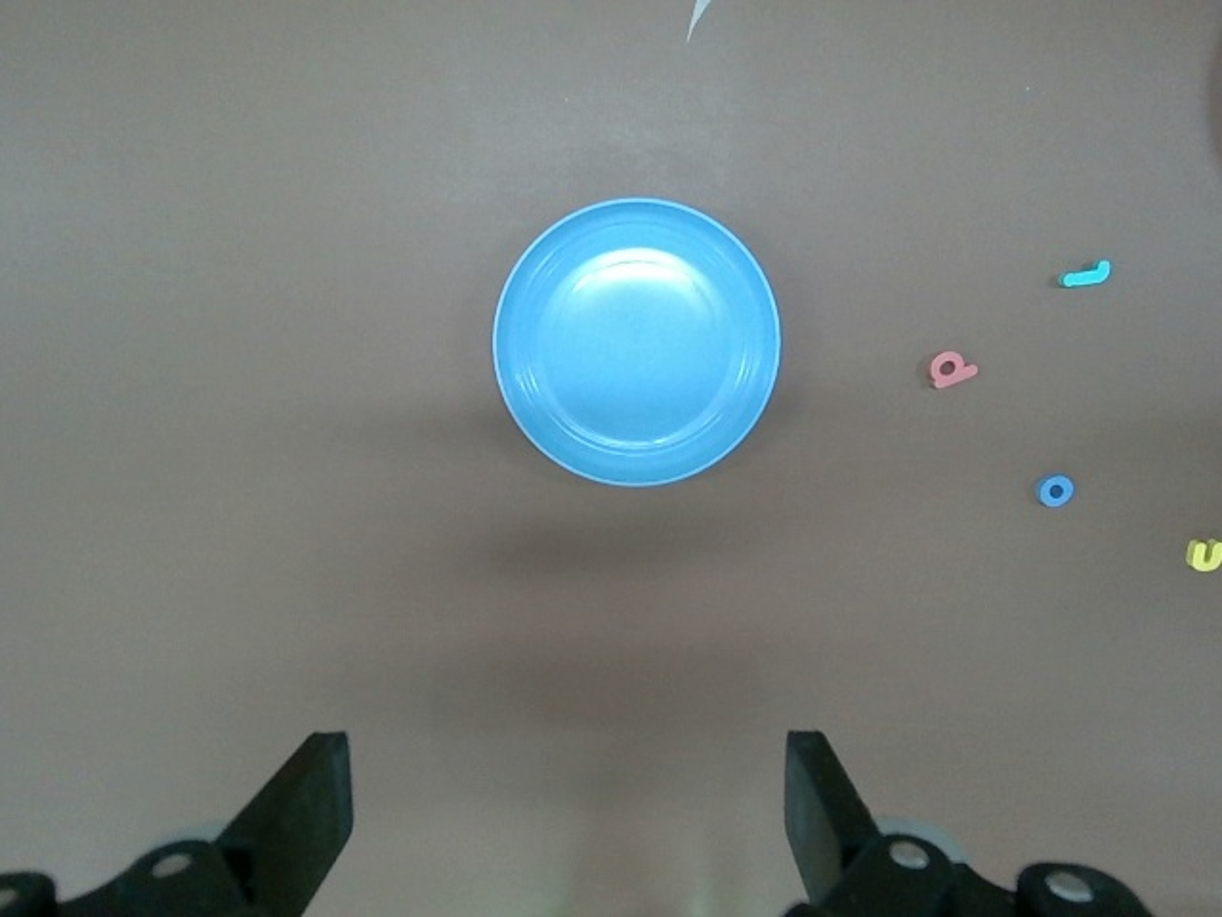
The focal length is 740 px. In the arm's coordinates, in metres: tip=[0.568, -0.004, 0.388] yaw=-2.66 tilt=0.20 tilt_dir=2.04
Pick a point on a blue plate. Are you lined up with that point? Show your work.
Blue plate: pixel (638, 325)
Where the gripper would land: (602, 398)
Offset right in the image ≈ 0.026 m
Offset up in the image ≈ 0.051 m
Image right, in the arm's axes = (cos(yaw), sin(yaw)) = (cos(-2.66), sin(-2.66)) = (-0.886, -0.463)
Image up, in the arm's axes = (-sin(yaw), cos(yaw)) = (0.463, -0.886)
Move = offset right × image right + offset up × image up = 0.026 × (-0.886, -0.463) + 0.051 × (0.463, -0.886) = (0.001, -0.057) m
Target = tip + move = (0.568, -0.004) + (0.001, -0.057) = (0.569, -0.061) m
Distance to move = √(0.001² + (-0.057)²) = 0.057 m
Lined up (within 0.02 m)? 0.057 ≥ 0.02, so no
